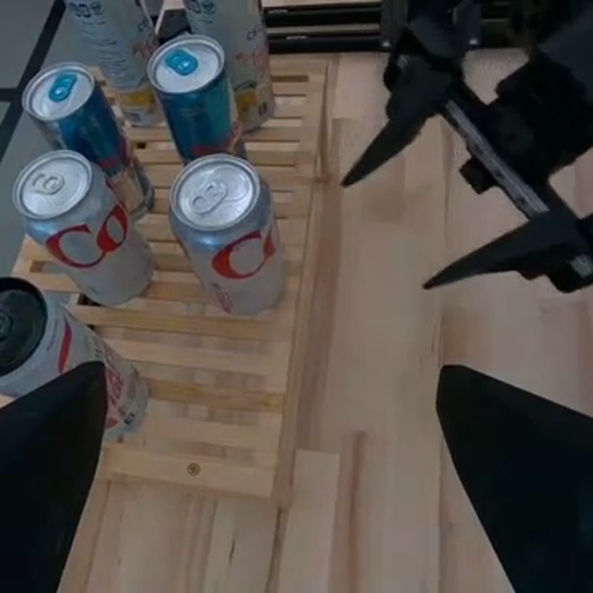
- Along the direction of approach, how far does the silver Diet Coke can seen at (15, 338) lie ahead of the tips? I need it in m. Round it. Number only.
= 0.14
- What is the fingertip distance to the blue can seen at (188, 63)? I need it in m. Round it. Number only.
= 0.30
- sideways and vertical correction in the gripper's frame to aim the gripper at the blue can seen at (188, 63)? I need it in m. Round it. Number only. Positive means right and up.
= (-0.04, 0.08)
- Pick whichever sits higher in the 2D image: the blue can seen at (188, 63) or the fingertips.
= the blue can seen at (188, 63)
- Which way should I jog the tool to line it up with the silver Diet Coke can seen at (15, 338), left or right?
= left
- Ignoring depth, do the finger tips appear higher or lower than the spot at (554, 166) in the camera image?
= lower
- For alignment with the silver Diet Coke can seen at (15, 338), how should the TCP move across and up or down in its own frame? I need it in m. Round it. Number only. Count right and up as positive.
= (-0.12, -0.05)
